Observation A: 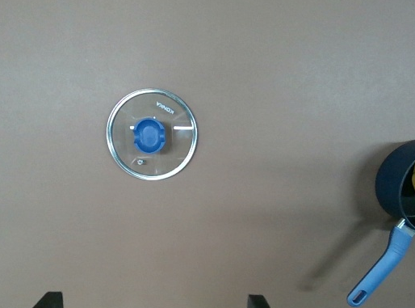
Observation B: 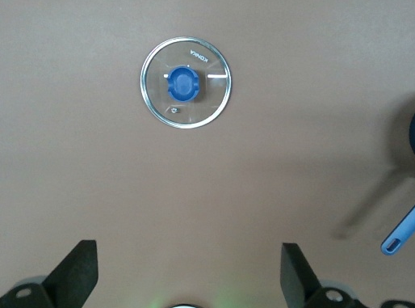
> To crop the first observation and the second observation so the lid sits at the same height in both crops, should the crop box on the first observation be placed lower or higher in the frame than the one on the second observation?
lower
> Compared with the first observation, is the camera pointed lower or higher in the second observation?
lower
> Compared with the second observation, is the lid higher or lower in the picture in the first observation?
lower
